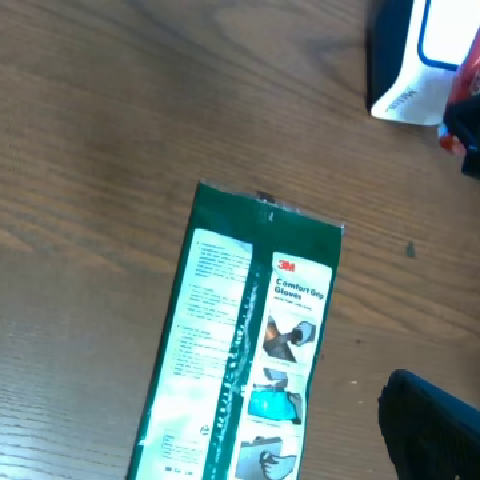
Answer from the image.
<question>If the aim is to nudge the pale green packet at pixel (227,400) so it ends up nearer the red bar wrapper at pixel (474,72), should the gripper contact the pale green packet at pixel (227,400) on its right or left side from the camera's perspective?</question>
<answer>left</answer>
<question>If the picture were rotated 270 degrees clockwise, would the pale green packet at pixel (227,400) appear below or above the red bar wrapper?</question>
<answer>below</answer>
<question>Scanning the photo from top to bottom, do you reach the red bar wrapper after the pale green packet at pixel (227,400)?</question>
<answer>no</answer>
